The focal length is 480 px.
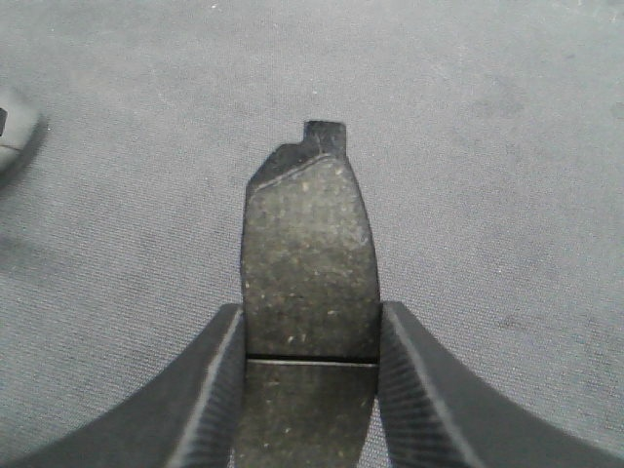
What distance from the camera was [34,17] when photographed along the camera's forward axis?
539mm

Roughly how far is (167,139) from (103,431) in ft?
1.260

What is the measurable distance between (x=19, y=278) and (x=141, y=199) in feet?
0.335

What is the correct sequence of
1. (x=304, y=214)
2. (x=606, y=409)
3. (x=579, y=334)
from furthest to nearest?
1. (x=579, y=334)
2. (x=606, y=409)
3. (x=304, y=214)

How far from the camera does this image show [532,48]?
495mm

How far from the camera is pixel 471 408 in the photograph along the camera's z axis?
0.073 metres

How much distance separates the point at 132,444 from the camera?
6.2 centimetres

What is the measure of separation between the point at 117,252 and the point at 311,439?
0.276 metres

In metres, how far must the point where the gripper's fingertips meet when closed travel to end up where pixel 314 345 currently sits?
0.003

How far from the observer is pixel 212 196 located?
0.388 m

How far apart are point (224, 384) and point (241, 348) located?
1.6 cm

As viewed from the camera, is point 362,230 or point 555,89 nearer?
point 362,230

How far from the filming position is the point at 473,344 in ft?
1.037

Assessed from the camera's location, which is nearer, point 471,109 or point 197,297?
point 197,297

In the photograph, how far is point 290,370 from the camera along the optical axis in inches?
4.79

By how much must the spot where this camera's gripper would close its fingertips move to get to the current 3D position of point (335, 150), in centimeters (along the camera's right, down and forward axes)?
(0.6, -4.7, 0.1)

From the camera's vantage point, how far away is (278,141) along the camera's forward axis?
0.422 meters

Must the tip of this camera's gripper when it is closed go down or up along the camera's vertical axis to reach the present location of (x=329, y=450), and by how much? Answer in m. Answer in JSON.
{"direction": "down", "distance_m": 0.032}

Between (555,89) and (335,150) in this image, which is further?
(555,89)

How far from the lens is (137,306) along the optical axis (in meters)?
0.335

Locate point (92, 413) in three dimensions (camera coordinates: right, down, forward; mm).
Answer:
(-133, 120, 297)

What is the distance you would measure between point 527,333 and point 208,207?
248 millimetres

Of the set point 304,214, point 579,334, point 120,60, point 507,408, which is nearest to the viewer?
point 507,408

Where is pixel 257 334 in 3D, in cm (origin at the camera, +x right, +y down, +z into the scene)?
(-1.3, 2.9, 12.0)

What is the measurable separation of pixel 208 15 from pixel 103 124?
0.186 metres

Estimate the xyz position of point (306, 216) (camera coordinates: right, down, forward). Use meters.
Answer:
(-0.001, 0.000, 0.118)

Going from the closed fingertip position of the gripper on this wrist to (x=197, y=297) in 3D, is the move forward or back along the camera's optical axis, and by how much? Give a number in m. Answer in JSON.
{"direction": "forward", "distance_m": 0.218}
